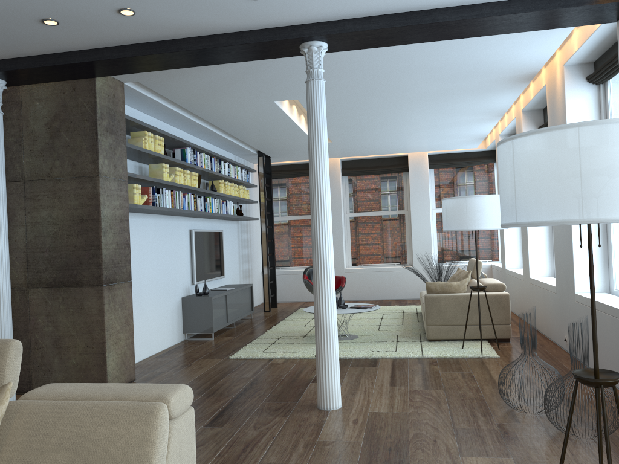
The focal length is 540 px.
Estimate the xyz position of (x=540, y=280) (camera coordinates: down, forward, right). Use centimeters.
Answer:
(63, 699, 301)

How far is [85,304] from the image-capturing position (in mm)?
4911

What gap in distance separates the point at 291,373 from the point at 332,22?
131 inches

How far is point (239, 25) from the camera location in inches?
161

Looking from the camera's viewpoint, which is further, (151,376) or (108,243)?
(151,376)

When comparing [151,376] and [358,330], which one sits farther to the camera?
[358,330]

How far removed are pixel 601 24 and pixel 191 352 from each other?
216 inches

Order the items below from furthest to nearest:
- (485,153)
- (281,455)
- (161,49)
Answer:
1. (485,153)
2. (161,49)
3. (281,455)

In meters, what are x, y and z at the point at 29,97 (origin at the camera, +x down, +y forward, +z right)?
(-1.26, 5.03, -2.63)

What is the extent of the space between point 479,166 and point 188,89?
23.8ft

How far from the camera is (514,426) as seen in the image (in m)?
3.67

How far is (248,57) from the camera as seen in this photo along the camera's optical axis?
452 centimetres

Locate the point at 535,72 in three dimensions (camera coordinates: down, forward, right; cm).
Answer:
(-169, 567, 240)

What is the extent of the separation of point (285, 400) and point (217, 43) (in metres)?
2.97

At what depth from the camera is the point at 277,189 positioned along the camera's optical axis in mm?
11949

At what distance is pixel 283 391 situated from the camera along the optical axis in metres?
4.75

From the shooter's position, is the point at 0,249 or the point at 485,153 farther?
the point at 485,153

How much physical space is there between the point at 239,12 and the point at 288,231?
26.7 feet

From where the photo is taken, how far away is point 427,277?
10990 millimetres

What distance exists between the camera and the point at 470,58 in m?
5.11

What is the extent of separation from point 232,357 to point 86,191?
250cm

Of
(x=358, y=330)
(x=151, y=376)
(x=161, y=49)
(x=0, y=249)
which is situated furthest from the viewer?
(x=358, y=330)

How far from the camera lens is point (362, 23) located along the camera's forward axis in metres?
4.04
